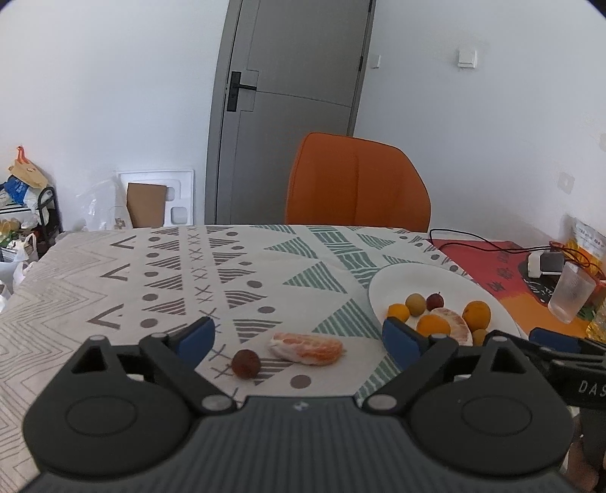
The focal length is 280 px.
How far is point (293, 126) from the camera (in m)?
1.523
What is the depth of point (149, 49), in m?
1.032
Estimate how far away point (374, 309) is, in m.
0.269
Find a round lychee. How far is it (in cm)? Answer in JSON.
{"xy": [245, 363], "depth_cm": 21.0}
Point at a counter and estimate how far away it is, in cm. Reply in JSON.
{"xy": [114, 296], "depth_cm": 26.3}
